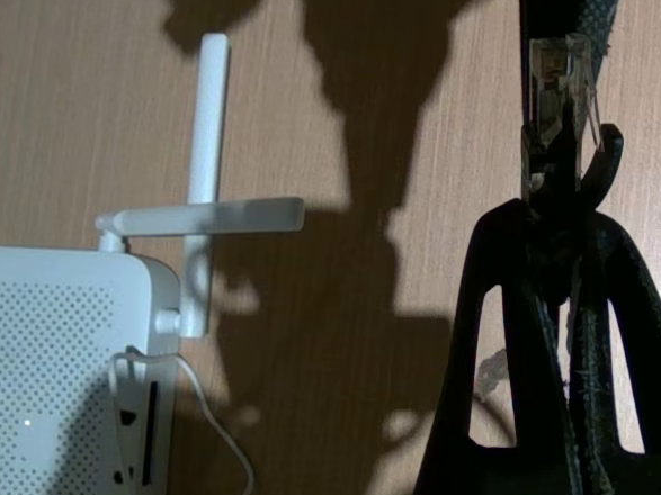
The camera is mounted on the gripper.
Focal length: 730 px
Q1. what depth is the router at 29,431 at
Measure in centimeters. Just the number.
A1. 41.9

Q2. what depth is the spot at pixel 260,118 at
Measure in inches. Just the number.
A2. 17.3

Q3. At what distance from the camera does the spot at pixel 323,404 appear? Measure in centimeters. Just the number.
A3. 40.8

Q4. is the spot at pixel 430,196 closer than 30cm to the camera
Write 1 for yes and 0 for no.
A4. 0

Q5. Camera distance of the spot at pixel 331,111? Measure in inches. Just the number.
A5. 16.9

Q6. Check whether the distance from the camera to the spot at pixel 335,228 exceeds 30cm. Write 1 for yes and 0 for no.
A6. 1

